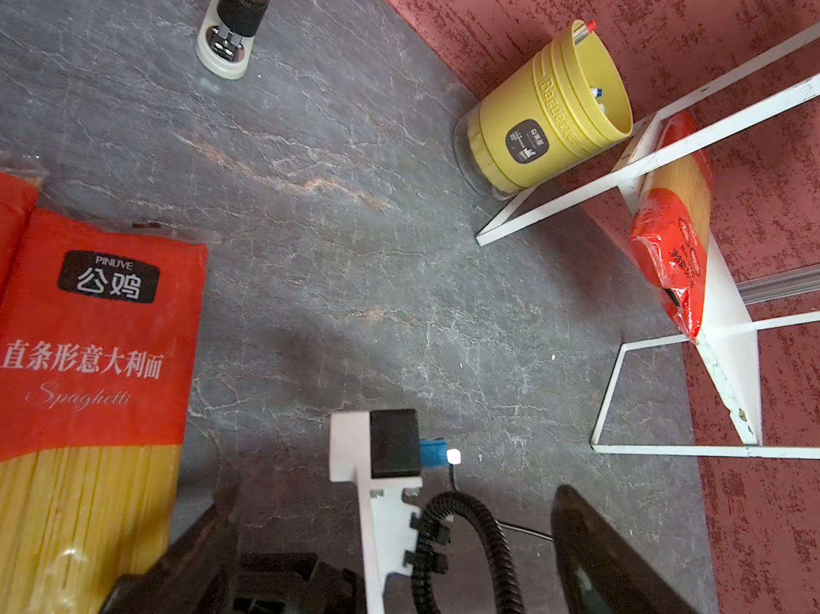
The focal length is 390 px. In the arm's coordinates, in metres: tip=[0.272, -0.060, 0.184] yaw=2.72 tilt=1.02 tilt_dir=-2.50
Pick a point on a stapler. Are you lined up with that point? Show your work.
Stapler: at (239, 8)
Spot straight below the gripper: (200, 480)
Gap right in the image ≈ -0.035 m, after correcting for the viewing angle (in raw pixels, the point is right of the landing spot)
Gap up in the image ≈ 0.268 m
Image right, in the arm's axes = (cos(yaw), sin(yaw)) = (cos(2.72), sin(2.72)) = (-0.912, 0.409)
Image up, in the arm's axes = (-sin(yaw), cos(yaw)) = (-0.409, -0.912)
Move = gap right × image right + gap up × image up = -0.035 × (-0.912, 0.409) + 0.268 × (-0.409, -0.912) = (-0.078, -0.259) m
Goal = tip + move = (0.272, -0.060) + (-0.078, -0.259) = (0.194, -0.319) m
Distance to move = √((-0.078)² + (-0.259)²) = 0.270 m
Lined up (within 0.02 m)? 0.270 ≥ 0.02, so no
